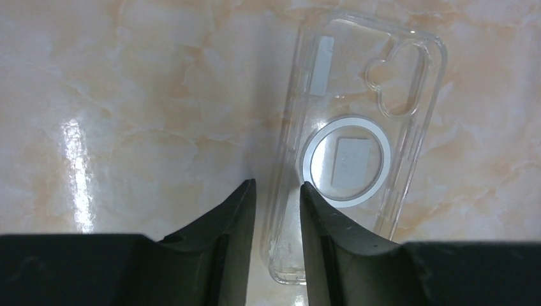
The surface at [334, 32] is at a depth of 14.0 cm.
The z-distance from the camera to the surface at [318, 19] is 13.7 cm.
Of the surface at [120, 20] and the surface at [391, 197], the one with the larger depth is the surface at [391, 197].
